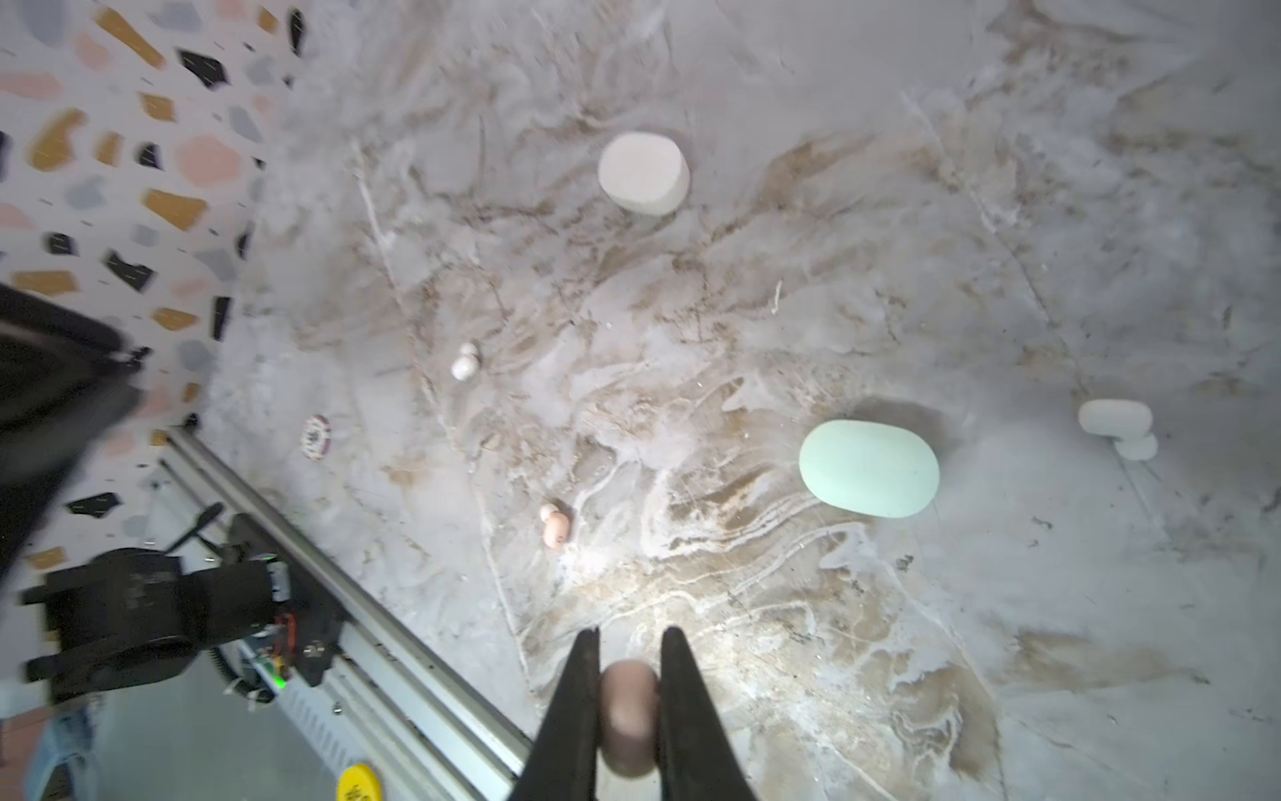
If the closed mint case near (866,468) is the target, which direction of camera turn would correct the aim, left or right?
right
With focus locked on the pink earbud near (629,715), does the white earbud near (464,361) sit behind the focus or in front of the focus?
behind the focus
Left or right: which direction should I push the closed mint case near (866,468) to widen its gap from the photo's centre line?
right
